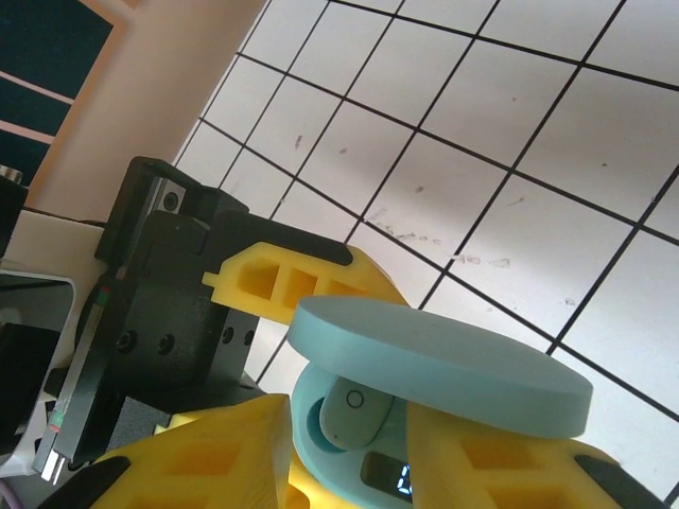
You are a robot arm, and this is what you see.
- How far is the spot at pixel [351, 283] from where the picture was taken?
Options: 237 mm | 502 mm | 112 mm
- 112 mm
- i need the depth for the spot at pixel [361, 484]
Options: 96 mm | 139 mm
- 96 mm
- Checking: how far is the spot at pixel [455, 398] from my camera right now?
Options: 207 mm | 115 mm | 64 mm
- 64 mm
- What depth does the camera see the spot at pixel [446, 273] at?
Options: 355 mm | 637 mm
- 355 mm
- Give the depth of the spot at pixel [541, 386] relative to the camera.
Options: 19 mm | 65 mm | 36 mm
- 65 mm
